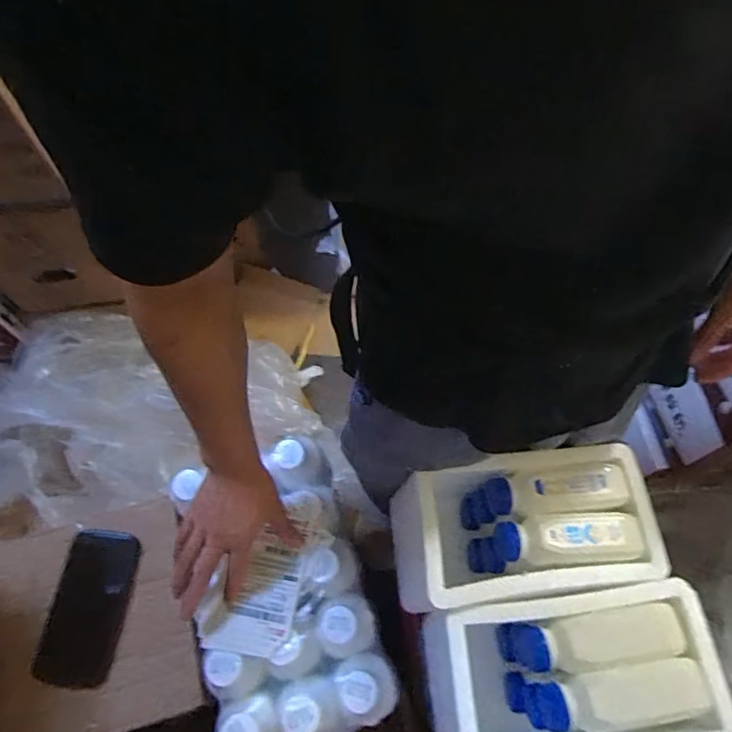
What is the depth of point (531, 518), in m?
0.540
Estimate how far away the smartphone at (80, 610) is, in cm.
65.8
